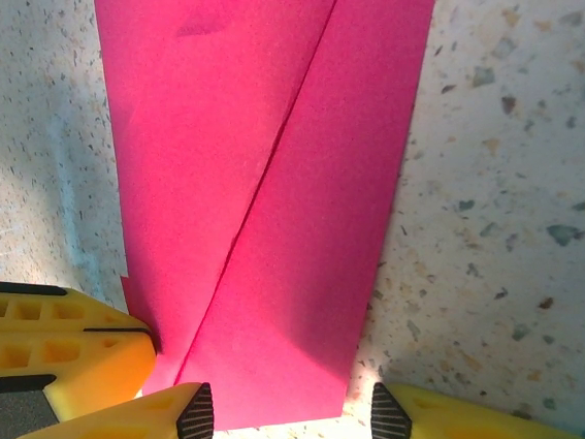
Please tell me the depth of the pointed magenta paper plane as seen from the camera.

90 mm.

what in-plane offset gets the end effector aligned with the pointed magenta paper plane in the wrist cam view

Left by 7 mm, then up by 60 mm.

